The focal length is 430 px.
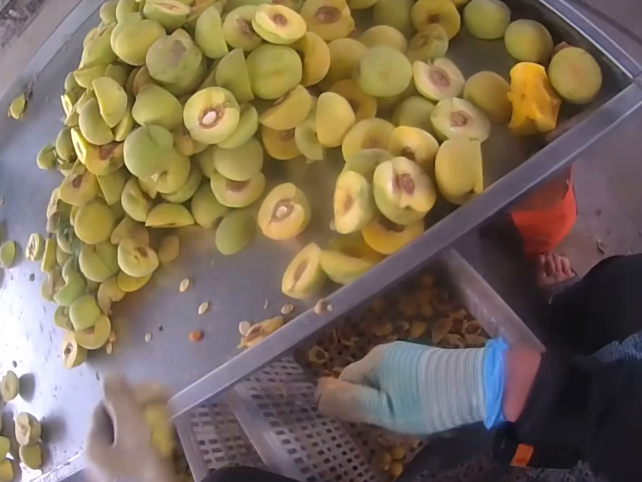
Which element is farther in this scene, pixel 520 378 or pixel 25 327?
pixel 25 327

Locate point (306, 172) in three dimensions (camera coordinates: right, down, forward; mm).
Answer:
(-17, -84, 521)

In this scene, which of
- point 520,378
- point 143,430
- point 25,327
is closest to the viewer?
point 520,378

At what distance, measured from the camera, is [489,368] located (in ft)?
0.82

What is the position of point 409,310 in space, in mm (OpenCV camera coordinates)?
(171, 131, 804)

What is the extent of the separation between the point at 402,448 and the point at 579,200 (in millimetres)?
614

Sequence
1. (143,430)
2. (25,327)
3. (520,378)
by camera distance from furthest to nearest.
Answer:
1. (25,327)
2. (143,430)
3. (520,378)

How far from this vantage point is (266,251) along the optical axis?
1.619 ft

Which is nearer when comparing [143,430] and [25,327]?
[143,430]

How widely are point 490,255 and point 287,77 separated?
498 millimetres

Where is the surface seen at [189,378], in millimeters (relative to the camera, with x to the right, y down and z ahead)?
(-160, 167, 488)

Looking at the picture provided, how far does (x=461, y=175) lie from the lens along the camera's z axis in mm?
356

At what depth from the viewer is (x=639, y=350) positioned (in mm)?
241

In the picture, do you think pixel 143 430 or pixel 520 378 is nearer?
pixel 520 378

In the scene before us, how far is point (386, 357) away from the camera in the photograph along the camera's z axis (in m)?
0.30

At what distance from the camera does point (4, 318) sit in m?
0.75

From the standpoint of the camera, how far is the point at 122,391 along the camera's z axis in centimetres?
29.6

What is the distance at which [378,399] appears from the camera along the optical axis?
0.904ft

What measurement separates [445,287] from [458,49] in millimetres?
438

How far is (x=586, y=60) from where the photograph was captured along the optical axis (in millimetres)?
350

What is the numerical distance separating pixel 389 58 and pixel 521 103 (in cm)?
14.1

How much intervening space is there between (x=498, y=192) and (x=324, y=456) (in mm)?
507

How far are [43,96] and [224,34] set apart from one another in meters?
0.86
